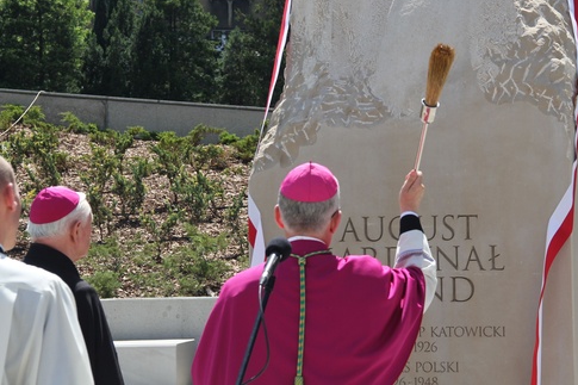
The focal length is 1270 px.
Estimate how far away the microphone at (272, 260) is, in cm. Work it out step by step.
Opposite edges: (288, 241), (260, 283)
Actual span parallel to the image plane ≈ 17.9 cm
Span in pixels = √((288 - 260)² + (283 - 241)²) = 50 px
Depth = focal length · actual span / span in pixels = 1270 · 17.9 / 50 = 454.7 cm
